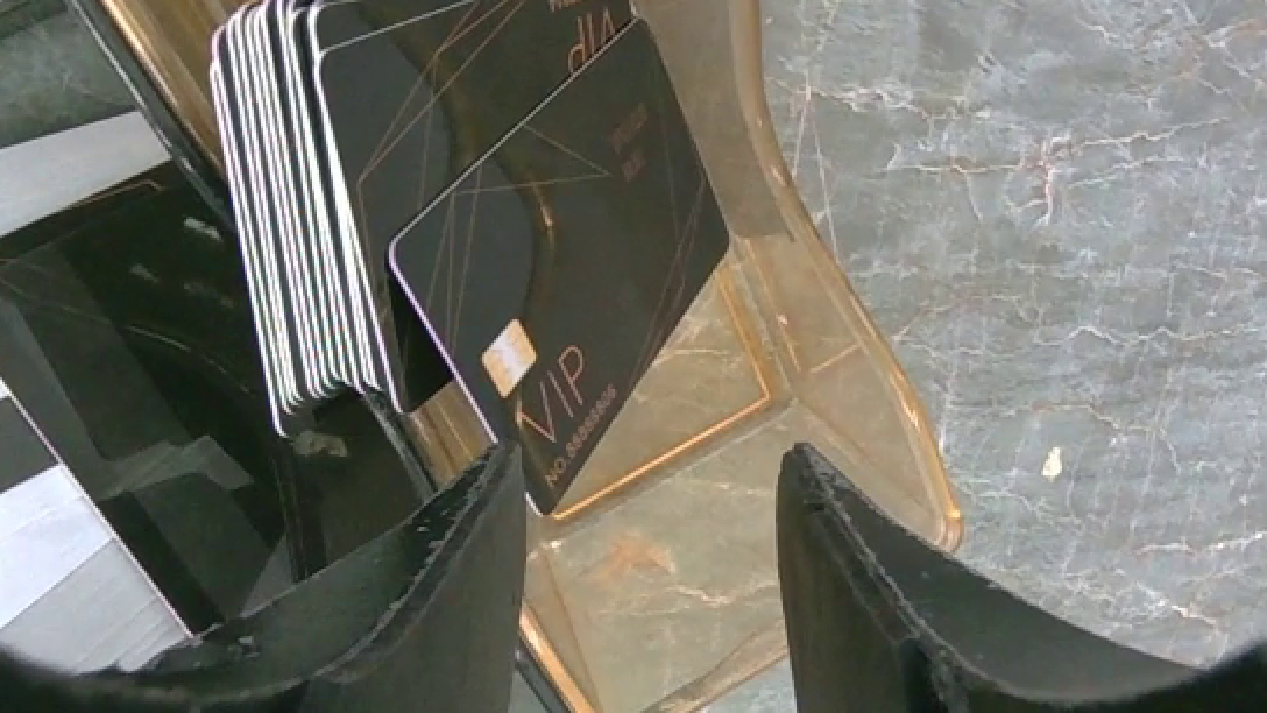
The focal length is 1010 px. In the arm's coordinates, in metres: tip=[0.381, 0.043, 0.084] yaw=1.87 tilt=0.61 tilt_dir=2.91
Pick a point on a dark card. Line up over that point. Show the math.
Dark card: at (553, 264)
Spot straight below the gripper: (598, 391)
Error right in the picture: about -0.007 m
Error up in the picture: about 0.023 m
Picture right, in the arm's axes = (cos(yaw), sin(yaw)) = (cos(1.87), sin(1.87)) = (-0.295, 0.956)
Picture up, in the arm's axes = (-sin(yaw), cos(yaw)) = (-0.956, -0.295)
Move = error right * picture right + error up * picture up = -0.007 * (-0.295, 0.956) + 0.023 * (-0.956, -0.295) = (-0.020, -0.013) m
Goal = tip + move = (0.381, 0.043) + (-0.020, -0.013) = (0.361, 0.030) m
Distance to move = sqrt((-0.020)^2 + (-0.013)^2) = 0.024 m
Lined up before moving (within 0.02 m)? 0.024 >= 0.02, so no
